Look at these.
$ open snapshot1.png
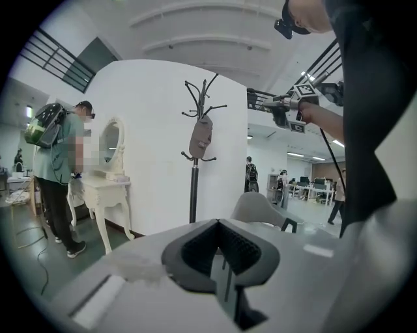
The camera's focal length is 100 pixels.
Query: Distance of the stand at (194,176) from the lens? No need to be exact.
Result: 66 cm
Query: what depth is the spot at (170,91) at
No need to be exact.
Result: 97 cm
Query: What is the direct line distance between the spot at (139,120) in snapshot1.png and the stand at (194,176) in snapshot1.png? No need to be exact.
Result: 101 cm
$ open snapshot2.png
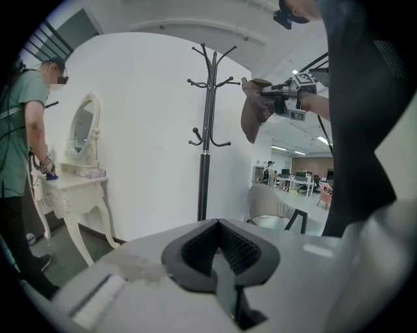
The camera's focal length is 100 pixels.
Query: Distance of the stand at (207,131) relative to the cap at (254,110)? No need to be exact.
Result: 22 cm
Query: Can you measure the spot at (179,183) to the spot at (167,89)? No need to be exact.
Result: 80 cm
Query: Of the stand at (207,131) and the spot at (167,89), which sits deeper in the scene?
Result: The spot at (167,89)
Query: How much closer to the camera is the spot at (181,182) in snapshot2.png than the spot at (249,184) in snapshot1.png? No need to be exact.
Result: 196 cm
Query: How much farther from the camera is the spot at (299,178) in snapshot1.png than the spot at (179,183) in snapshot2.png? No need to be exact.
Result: 334 cm
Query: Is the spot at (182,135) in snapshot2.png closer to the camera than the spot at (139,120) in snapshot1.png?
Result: Yes
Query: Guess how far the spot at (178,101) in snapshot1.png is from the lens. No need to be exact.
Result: 95 cm
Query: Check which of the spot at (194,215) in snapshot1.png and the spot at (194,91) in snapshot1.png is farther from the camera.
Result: The spot at (194,91) in snapshot1.png
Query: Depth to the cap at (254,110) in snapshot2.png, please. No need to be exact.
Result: 30 cm
